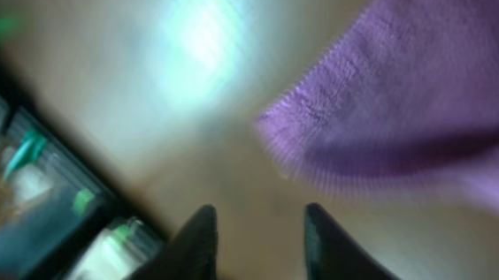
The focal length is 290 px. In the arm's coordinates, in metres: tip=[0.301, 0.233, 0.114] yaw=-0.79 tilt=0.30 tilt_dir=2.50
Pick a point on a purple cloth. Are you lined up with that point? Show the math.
Purple cloth: at (411, 111)
Where the gripper would land: (310, 91)
Gap right in the image: about 0.066 m
Gap up in the image: about -0.005 m
Image right, in the arm's axes = (cos(yaw), sin(yaw)) = (cos(-0.79), sin(-0.79)) = (0.704, -0.710)
Image up, in the arm's axes = (-sin(yaw), cos(yaw)) = (0.710, 0.704)
Move = gap right * image right + gap up * image up = 0.066 * (0.704, -0.710) + (-0.005) * (0.710, 0.704) = (0.043, -0.050) m
Target = tip + move = (0.301, 0.233) + (0.043, -0.050) = (0.344, 0.183) m
Distance to move = sqrt(0.043^2 + (-0.050)^2) = 0.066 m
Lined up (within 0.02 m)? 0.066 >= 0.02, so no
